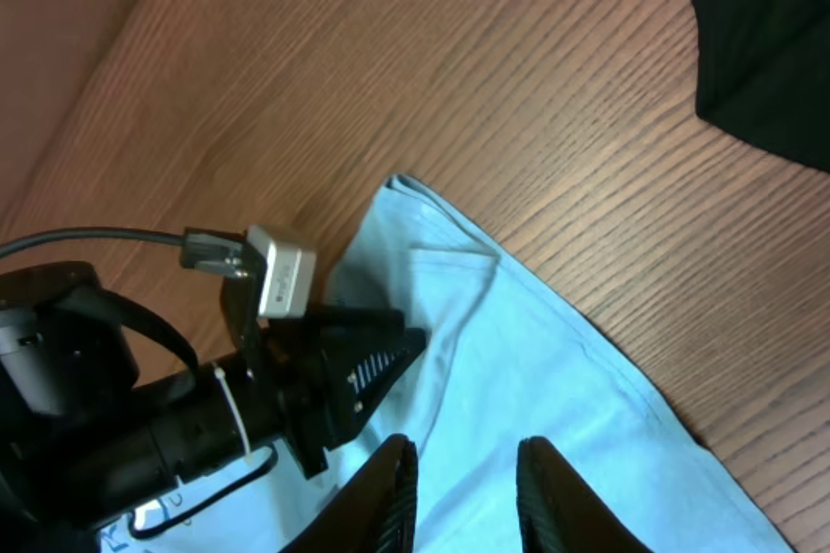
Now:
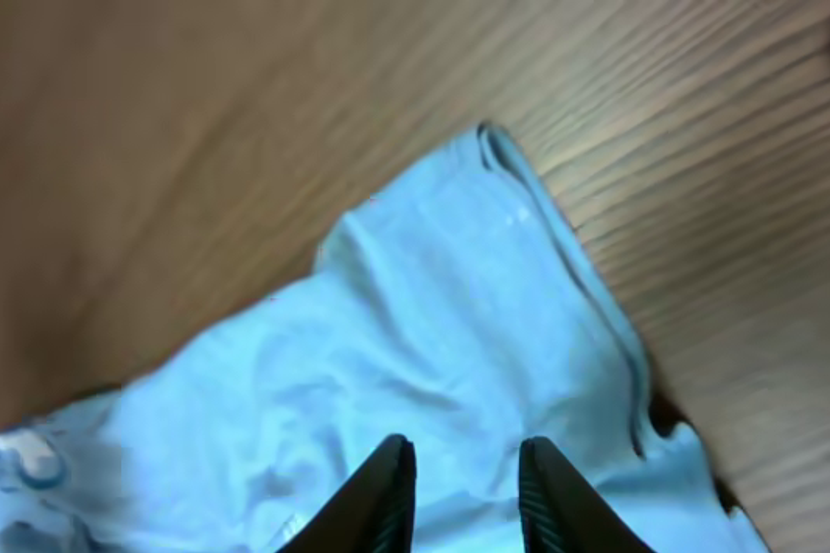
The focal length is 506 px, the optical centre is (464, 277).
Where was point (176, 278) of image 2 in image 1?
hidden
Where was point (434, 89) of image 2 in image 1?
[446, 178]
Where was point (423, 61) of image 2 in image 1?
[437, 161]
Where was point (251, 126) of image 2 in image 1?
[324, 220]
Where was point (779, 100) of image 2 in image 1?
[666, 152]
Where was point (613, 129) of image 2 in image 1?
[565, 186]
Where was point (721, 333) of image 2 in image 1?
[666, 316]
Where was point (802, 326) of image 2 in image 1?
[720, 302]
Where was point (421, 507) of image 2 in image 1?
[464, 504]
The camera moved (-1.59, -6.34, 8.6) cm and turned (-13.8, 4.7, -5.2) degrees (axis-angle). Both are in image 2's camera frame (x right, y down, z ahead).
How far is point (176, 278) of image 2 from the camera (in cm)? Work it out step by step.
Same point in image 1: hidden, so can't triangulate
Depth ~ 30.2 cm
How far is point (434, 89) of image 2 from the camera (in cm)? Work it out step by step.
Same point in image 1: (446, 178)
Lens distortion: small
With the camera's turn undone = (446, 178) rotated by (13.8, -4.7, 5.2) degrees = (417, 38)
Parallax in y = 38 - 89 = -51 px
Pixels from centre = 38 - 277 = -239 px
Depth = (focal length * move down - pixels from centre * move ahead) / parallax = (506 * (-6.34) - (-239) * 8.6) / (-51) = (-3208.04 - (-2055.4)) / (-51) = -1152.64 / (-51) = 22.6 cm
